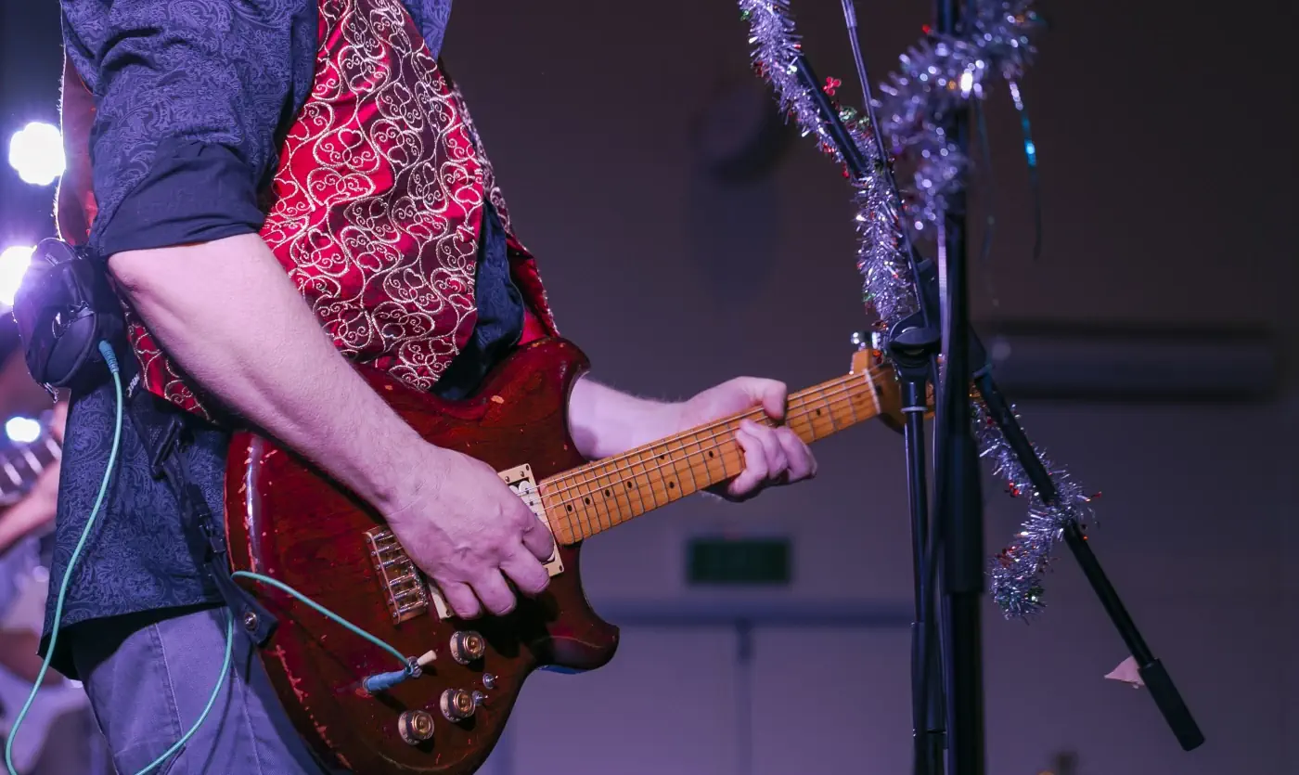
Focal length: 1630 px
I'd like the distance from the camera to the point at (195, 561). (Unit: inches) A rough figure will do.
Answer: About 52in.
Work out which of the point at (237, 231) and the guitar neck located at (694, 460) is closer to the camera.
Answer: The point at (237, 231).
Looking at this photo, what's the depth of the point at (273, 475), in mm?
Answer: About 1319mm.
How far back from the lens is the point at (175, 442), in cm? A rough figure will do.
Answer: About 134cm.
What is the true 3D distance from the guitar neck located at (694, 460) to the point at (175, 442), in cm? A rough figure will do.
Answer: About 55cm.
